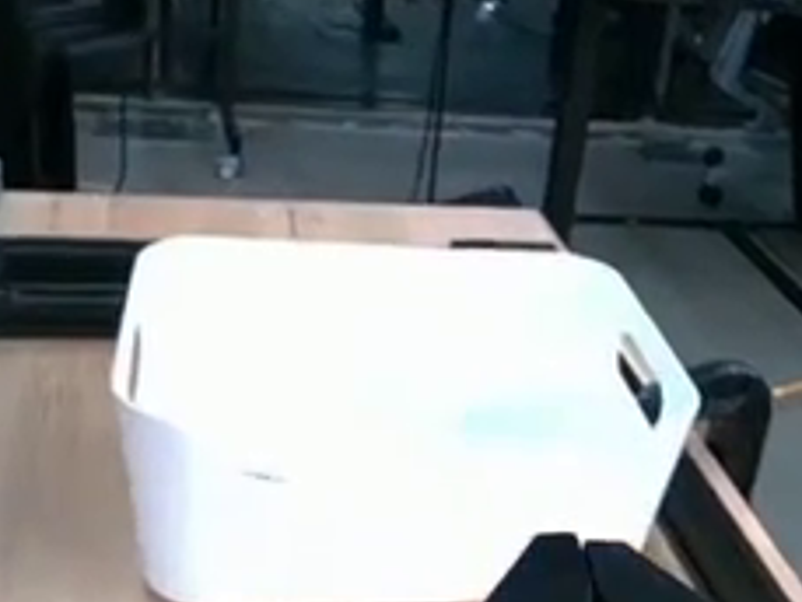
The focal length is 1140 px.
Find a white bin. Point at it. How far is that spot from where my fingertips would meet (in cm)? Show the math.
Where the fingertips would meet: pixel (596, 580), depth ≈ 10.9 cm
White bin: pixel (460, 449), depth ≈ 37.3 cm
Ahead = object depth - fingertip depth = 37.3 - 10.9 = 26.4 cm
Right of the fingertips ≈ -1.9 cm
Down from the fingertips ≈ 0.2 cm
Total distance = √(ahead² + right² + down²) = √(26.4² + (-1.9)² + 0.2²) = 26.5 cm
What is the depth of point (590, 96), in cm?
255.7
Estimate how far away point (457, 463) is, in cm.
37.0
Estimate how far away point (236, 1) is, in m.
3.640
